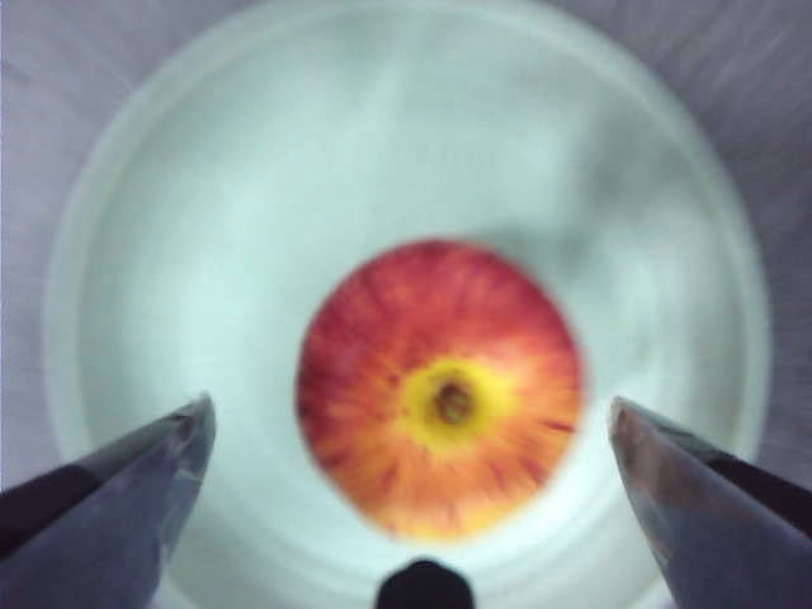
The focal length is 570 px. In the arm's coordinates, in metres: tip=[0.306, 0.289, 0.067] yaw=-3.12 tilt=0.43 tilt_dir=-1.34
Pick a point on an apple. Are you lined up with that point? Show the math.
Apple: at (439, 387)
Going straight down, the gripper lands at: (415, 413)
Offset right in the image ~ 0.006 m
Offset up in the image ~ 0.008 m
Image right, in the arm's axes = (cos(yaw), sin(yaw)) = (cos(-3.12), sin(-3.12)) = (-1.000, -0.022)
Image up, in the arm's axes = (-sin(yaw), cos(yaw)) = (0.022, -1.000)
Move = offset right * image right + offset up * image up = 0.006 * (-1.000, -0.022) + 0.008 * (0.022, -1.000) = (-0.006, -0.008) m
New position = tip + move = (0.306, 0.289) + (-0.006, -0.008) = (0.300, 0.281) m
Length of the move = sqrt((-0.006)**2 + (-0.008)**2) = 0.010 m
Lined up (within 0.02 m)? 0.010 < 0.02, so yes
